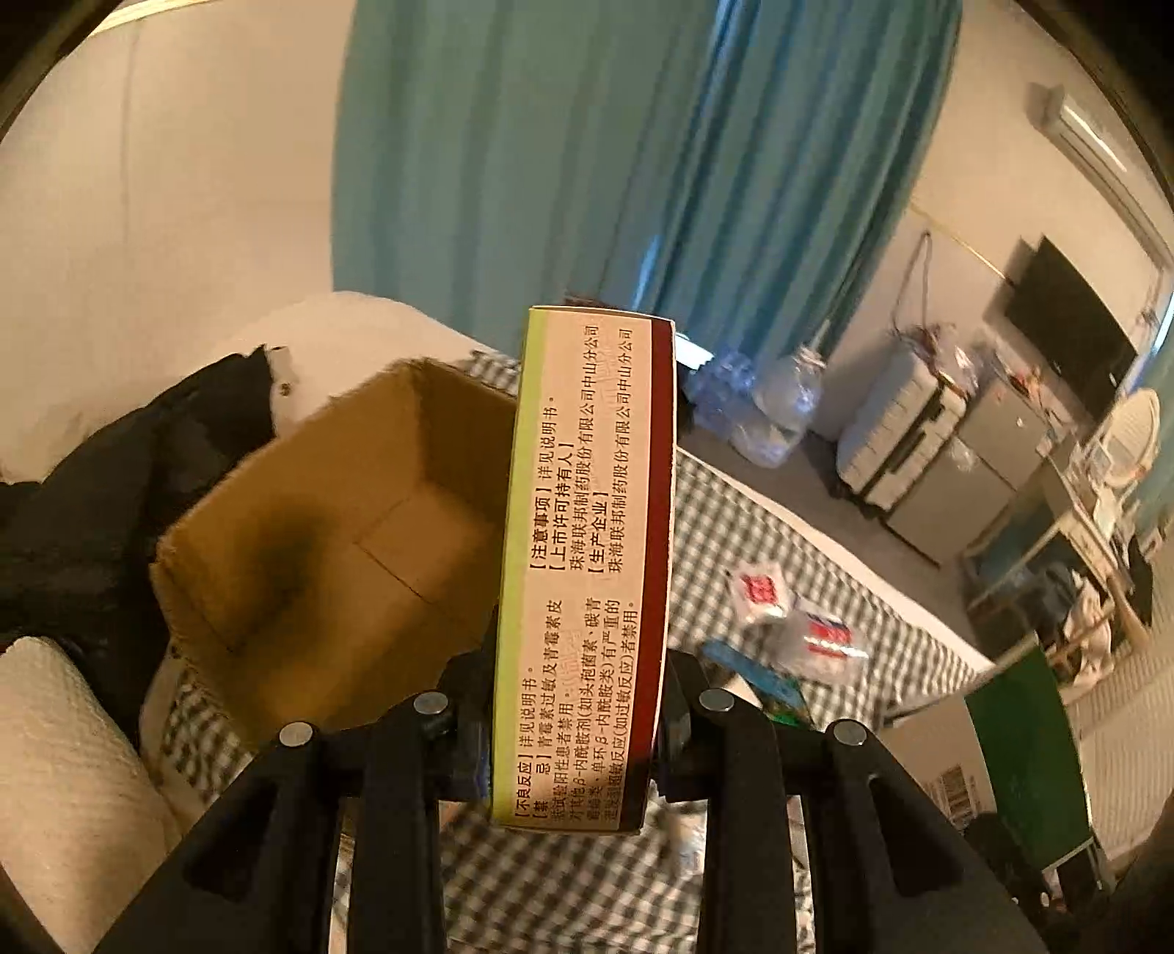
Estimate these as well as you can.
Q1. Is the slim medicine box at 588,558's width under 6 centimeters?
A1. Yes.

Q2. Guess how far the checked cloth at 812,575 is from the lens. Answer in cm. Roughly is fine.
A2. 44 centimeters.

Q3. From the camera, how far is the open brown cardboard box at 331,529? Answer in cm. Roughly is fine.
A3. 34 centimeters.

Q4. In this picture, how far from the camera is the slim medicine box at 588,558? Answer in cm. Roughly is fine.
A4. 8 centimeters.

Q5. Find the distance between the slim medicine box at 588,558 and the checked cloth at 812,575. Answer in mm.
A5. 446 millimeters.

